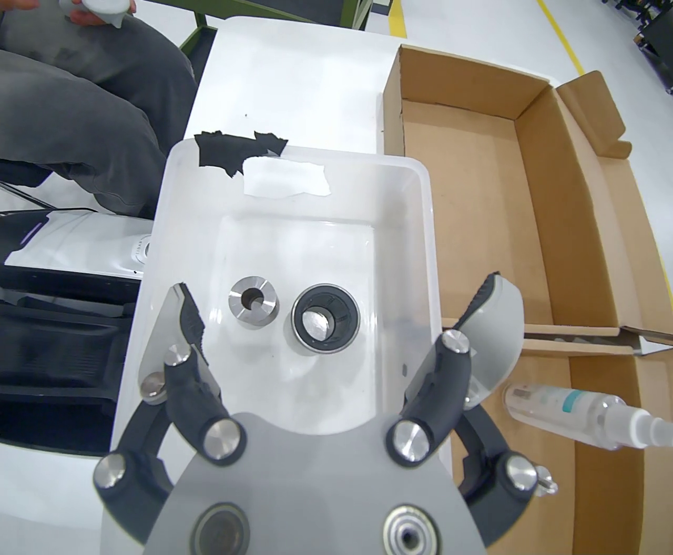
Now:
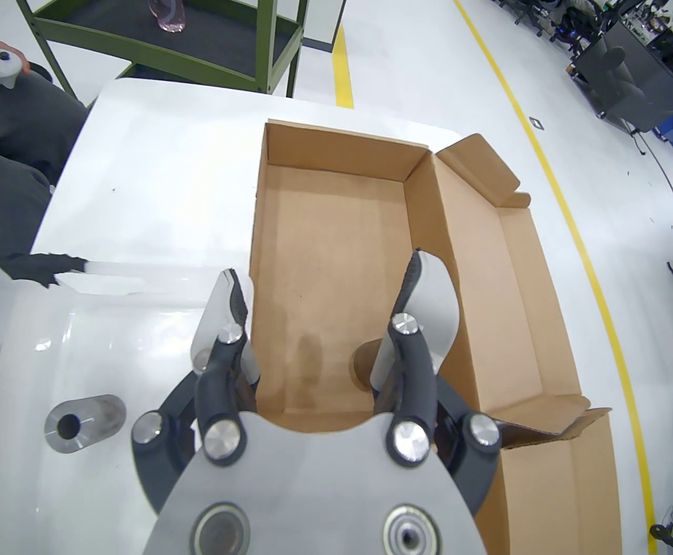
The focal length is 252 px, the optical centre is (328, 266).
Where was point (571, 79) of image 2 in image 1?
[639, 50]
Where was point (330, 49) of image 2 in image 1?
[387, 12]
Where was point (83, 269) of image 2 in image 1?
[283, 151]
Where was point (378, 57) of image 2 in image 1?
[436, 19]
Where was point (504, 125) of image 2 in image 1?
hidden
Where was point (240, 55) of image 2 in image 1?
[317, 9]
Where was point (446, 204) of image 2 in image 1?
[572, 135]
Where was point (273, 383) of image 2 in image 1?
hidden
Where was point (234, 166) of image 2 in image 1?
[353, 98]
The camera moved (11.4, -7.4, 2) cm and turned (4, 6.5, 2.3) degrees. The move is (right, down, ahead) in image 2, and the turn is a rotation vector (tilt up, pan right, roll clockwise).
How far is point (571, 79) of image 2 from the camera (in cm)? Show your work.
In image 1: (639, 50)
Lens distortion: too large to triangulate
Depth ~ 248.1 cm
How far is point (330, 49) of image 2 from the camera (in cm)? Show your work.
In image 1: (387, 12)
Lens distortion: too large to triangulate
Depth ~ 147.0 cm
